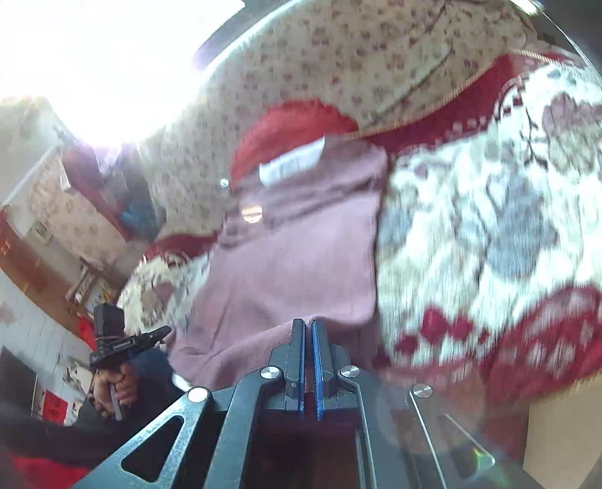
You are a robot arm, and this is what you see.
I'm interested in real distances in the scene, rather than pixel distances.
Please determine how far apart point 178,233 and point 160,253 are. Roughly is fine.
About 11 cm, straight-line.
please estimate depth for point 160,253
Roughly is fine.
About 77 cm from the camera.
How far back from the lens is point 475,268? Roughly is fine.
Roughly 18 cm from the viewpoint.
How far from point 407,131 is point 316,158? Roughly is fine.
I get 21 cm.
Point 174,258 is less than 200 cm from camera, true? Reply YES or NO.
YES
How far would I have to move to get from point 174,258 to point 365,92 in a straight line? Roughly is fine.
Around 81 cm, point to point.
